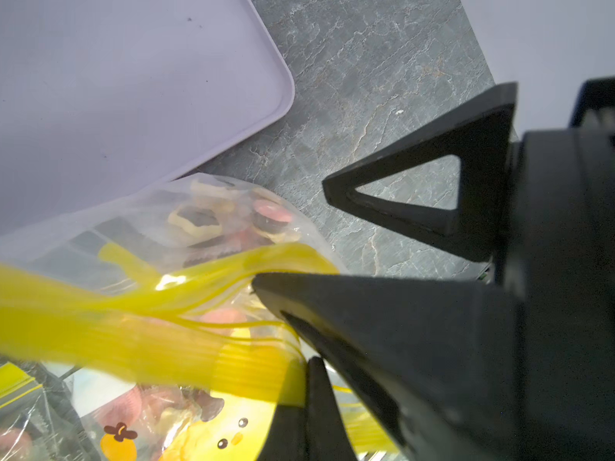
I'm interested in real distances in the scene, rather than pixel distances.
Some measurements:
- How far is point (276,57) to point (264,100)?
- 4.4 cm
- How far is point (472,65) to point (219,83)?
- 35.8 cm
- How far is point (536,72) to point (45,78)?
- 56.7 cm
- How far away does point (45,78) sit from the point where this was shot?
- 20.1 cm
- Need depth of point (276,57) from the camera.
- 26.3 cm
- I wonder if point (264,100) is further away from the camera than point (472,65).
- No
